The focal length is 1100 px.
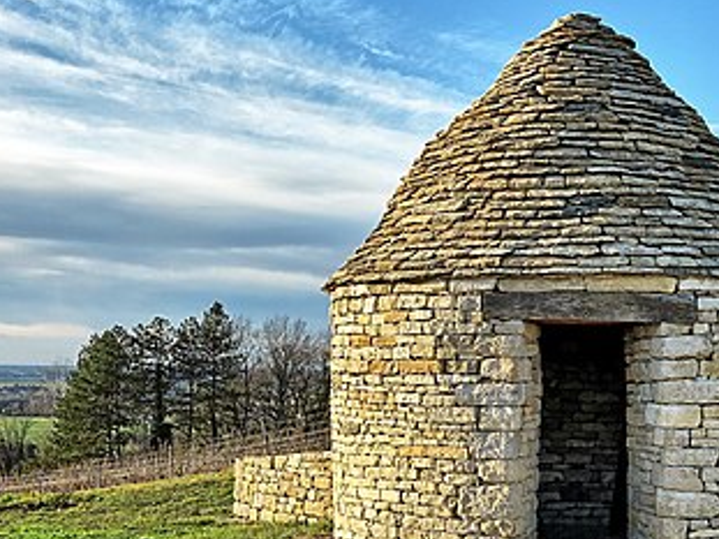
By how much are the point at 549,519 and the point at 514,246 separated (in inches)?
172

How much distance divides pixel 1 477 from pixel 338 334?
67.6ft

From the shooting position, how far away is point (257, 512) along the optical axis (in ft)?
50.8

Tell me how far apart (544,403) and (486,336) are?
10.7ft

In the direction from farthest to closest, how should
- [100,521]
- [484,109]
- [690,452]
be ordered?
[100,521] → [484,109] → [690,452]

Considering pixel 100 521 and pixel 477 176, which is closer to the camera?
pixel 477 176

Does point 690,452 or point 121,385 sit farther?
point 121,385

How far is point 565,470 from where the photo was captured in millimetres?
13874

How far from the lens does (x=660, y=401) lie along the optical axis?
422 inches

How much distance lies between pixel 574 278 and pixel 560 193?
1060 millimetres

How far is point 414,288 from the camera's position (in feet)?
37.6

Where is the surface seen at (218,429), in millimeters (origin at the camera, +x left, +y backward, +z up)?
(5348, -42331, -6083)

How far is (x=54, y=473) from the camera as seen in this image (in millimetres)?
29588

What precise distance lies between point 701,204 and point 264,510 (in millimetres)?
7459

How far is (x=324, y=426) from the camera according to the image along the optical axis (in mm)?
32573

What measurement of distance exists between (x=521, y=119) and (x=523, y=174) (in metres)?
0.91

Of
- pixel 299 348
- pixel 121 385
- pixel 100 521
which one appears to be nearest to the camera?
pixel 100 521

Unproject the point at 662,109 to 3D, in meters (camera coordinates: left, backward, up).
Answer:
(-3.51, -12.56, 1.85)

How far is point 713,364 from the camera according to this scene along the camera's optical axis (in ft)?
35.2

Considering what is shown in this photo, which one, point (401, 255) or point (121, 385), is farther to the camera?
point (121, 385)

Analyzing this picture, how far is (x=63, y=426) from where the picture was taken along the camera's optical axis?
39561mm

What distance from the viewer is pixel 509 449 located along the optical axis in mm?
10980

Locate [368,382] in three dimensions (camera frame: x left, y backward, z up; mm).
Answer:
(-110, -11924, -1224)
